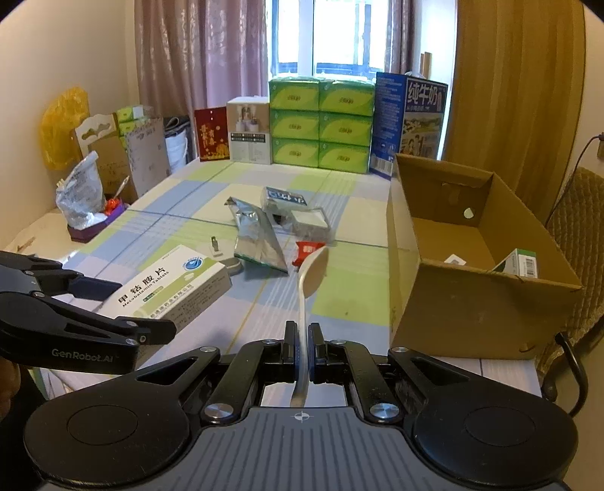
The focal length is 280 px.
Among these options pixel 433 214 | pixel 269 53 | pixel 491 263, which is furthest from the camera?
pixel 269 53

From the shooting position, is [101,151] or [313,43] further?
[313,43]

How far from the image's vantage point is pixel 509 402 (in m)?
0.049

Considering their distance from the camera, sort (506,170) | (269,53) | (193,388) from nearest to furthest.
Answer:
(193,388), (506,170), (269,53)

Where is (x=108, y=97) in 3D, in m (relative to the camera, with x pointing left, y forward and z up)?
(1.370, 1.403, 1.166)

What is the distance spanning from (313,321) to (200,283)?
168mm

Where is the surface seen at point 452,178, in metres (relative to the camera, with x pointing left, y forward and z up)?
(-0.285, 0.464, 0.157)

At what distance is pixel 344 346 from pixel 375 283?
31.0 cm

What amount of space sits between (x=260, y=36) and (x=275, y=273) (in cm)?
152.7

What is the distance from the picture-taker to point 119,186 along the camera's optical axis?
1135mm

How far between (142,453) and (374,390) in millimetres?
55

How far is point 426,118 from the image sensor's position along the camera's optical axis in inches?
24.59

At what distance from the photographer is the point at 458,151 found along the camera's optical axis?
71.3 centimetres

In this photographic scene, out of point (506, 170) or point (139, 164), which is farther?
point (139, 164)

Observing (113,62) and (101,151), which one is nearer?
(101,151)

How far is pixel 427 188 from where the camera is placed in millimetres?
490

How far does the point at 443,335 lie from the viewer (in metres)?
0.264

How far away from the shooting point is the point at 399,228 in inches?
13.59

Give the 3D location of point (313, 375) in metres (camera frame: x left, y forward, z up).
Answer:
(-0.004, 0.094, -0.040)

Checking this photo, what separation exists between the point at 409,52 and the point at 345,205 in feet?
4.012

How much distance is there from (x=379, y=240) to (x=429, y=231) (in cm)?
11.4

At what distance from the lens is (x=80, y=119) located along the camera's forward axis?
1.060 metres

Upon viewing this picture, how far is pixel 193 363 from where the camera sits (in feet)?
0.257
